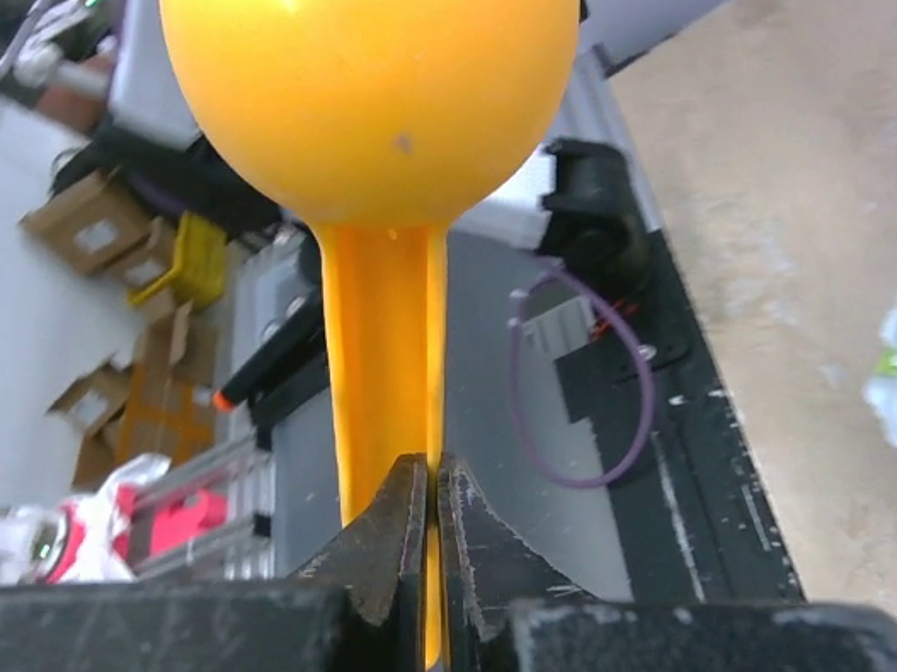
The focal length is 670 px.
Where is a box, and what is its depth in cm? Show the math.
Location: (92, 220)
Edge pixels: (52, 249), (131, 197)
Size in the image = √((131 - 52)² + (249 - 197)²) = 95 px
Actual size ≈ 34.2 cm
Distance from the camera = focal length × actual size / size in the image = 670 × 34.2 / 95 = 241.2 cm
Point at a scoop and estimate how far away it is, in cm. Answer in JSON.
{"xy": [377, 92], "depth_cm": 8.4}
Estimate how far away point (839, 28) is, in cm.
56.2
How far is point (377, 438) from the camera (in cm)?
14.0
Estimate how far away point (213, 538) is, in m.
0.800
